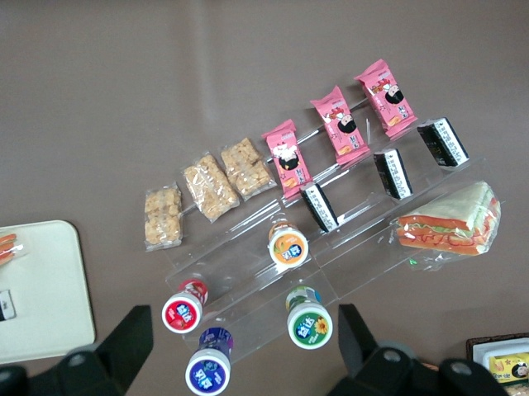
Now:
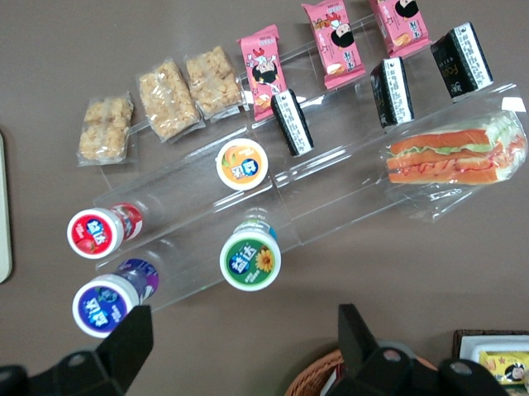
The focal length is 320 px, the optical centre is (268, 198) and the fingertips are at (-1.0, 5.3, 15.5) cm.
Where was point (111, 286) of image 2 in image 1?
[212, 359]
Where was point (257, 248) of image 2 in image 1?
[314, 318]
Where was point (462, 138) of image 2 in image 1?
[450, 223]
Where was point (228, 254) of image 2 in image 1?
[294, 325]
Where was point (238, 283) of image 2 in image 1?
[304, 344]
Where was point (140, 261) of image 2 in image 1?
[218, 330]
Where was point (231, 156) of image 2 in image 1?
[280, 244]
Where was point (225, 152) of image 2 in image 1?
[275, 241]
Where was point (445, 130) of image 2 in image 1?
[437, 214]
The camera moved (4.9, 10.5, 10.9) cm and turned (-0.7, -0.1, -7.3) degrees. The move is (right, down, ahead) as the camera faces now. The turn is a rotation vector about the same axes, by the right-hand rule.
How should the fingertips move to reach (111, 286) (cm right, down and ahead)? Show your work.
Same point in image 1: (212, 359)
Lens distortion: small
Corrected for the turn = (212, 359) rotated by (0.7, 0.1, 7.3) degrees = (193, 346)
Shift in x = 193 − 111 = 82 px
Pixels from centre = 193 − 268 = -75 px
Depth = (focal length × move right − pixels from centre × move ahead) ÷ shift = (320 × 4.9 − (-75) × 10.9) ÷ 82 = (1568 − (-817.5)) ÷ 82 = 2385.5 ÷ 82 = 29.1 cm
Right of the camera ≈ -14.4 cm
Down from the camera ≈ 8.1 cm
From the fingertips = (right, down, depth) − fingertips = (-14.4, 8.1, 29.1) − (-1.0, 5.3, 15.5) = (-13.4, 2.8, 13.6) cm
Would the fingertips close on that exact spot? no
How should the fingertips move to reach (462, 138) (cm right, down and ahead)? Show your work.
Same point in image 1: (450, 223)
Lens distortion: small
Corrected for the turn = (450, 223) rotated by (0.7, 0.1, 7.3) degrees = (446, 242)
Shift in y = 242 − 138 = 104 px
Pixels from centre = 242 − 198 = 44 px
Depth = (focal length × move down − pixels from centre × move ahead) ÷ shift = (320 × 10.5 − 44 × 10.9) ÷ 104 = (3360 − 479.6) ÷ 104 = 2880.4 ÷ 104 = 27.7 cm
Right of the camera ≈ 17.0 cm
Down from the camera ≈ -5.3 cm
From the fingertips = (right, down, depth) − fingertips = (17.0, -5.3, 27.7) − (-1.0, 5.3, 15.5) = (18.0, -10.6, 12.2) cm
Would the fingertips close on that exact spot? no
